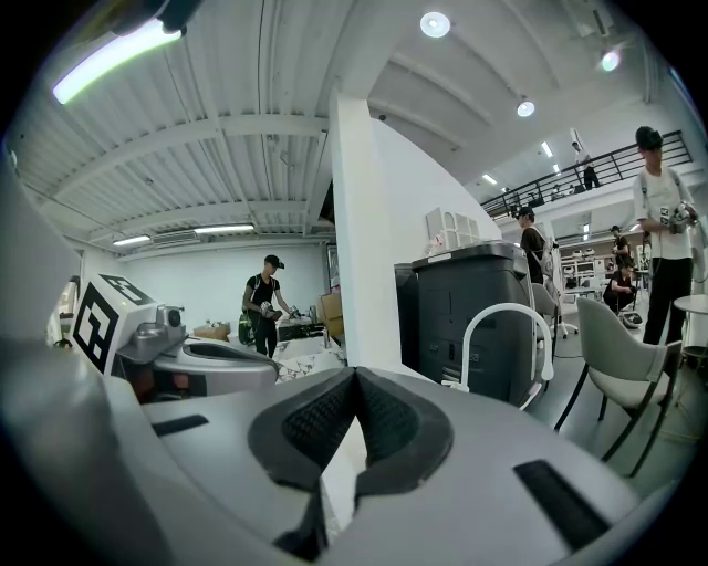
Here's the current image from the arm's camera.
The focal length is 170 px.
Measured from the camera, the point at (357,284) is 0.75 m away.
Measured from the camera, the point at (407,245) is 1.97 m away.
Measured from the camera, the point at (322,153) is 1.47 m away.
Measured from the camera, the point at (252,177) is 1.86 m away.
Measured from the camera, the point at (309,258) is 3.70 m away.
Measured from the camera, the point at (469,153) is 3.86 m away.
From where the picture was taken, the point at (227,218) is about 2.51 m away.
